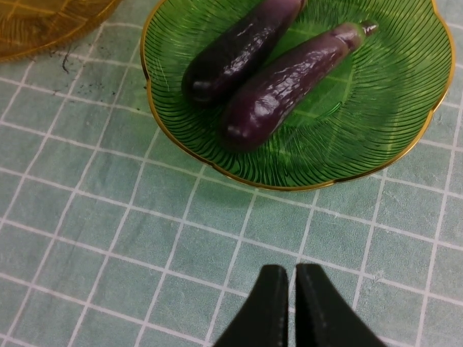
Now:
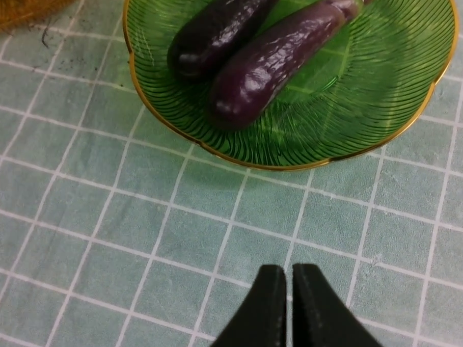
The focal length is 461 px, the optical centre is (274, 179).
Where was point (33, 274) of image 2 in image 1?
[53, 286]
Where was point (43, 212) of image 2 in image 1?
[62, 227]
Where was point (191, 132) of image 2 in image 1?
[203, 154]
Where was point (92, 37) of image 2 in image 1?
[110, 64]
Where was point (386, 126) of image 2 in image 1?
[387, 149]
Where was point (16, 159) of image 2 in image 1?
[37, 177]
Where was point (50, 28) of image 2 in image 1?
[70, 54]
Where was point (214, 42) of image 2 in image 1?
[225, 71]
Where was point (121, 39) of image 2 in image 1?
[138, 66]
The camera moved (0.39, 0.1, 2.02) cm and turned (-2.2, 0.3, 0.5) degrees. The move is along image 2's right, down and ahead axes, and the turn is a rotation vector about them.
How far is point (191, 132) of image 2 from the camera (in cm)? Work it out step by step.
In image 1: (203, 154)
Lens distortion: small
Corrected for the turn = (203, 154) rotated by (2.2, -0.3, -0.5) degrees = (200, 137)
Shift in x = 200 - 191 = 9 px, too small to triangulate
Depth by eye ~ 34.3 cm
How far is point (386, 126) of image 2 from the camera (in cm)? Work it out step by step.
In image 1: (387, 149)
Lens distortion: small
Corrected for the turn = (387, 149) rotated by (2.2, -0.3, -0.5) degrees = (384, 130)
Shift in y = 130 - 126 = 4 px, too small to triangulate
Depth by eye ~ 33.8 cm
